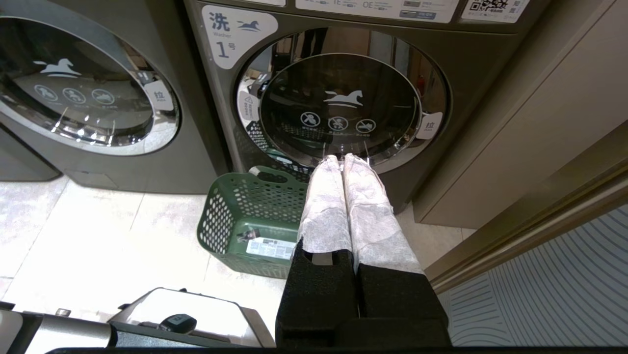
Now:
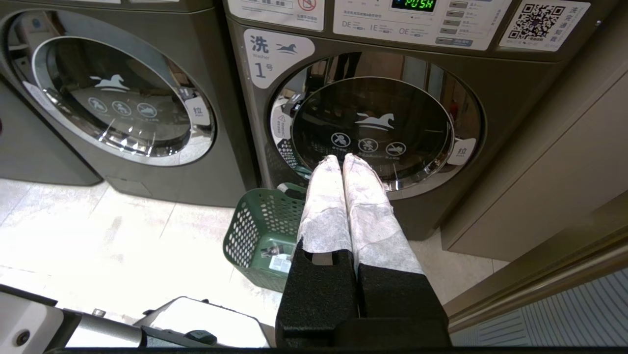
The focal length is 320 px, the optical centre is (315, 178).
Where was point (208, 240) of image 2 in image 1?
[181, 229]
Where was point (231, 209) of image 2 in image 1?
[203, 196]
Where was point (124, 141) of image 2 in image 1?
[81, 131]
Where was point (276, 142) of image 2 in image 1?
[245, 125]
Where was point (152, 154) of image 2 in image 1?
[113, 144]
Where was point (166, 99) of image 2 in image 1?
[123, 84]
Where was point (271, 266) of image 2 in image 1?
[248, 250]
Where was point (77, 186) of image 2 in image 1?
[33, 182]
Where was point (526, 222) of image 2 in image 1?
[491, 191]
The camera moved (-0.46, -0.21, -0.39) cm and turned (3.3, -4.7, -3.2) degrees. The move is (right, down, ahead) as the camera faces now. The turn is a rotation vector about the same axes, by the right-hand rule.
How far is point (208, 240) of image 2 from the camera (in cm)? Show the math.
Same point in image 1: (181, 229)
Lens distortion: small
Without the rotation = (181, 229) rotated by (-3.3, 4.7, 3.2) degrees = (207, 240)
Parallax in x = 207 − 208 = -1 px, too small to triangulate
Depth ≈ 124.8 cm
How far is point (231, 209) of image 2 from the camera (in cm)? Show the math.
Same point in image 1: (203, 196)
Lens distortion: small
Without the rotation = (203, 196) rotated by (-3.3, 4.7, 3.2) degrees = (230, 208)
Parallax in x = 230 − 231 = -1 px, too small to triangulate
Depth ≈ 131.8 cm
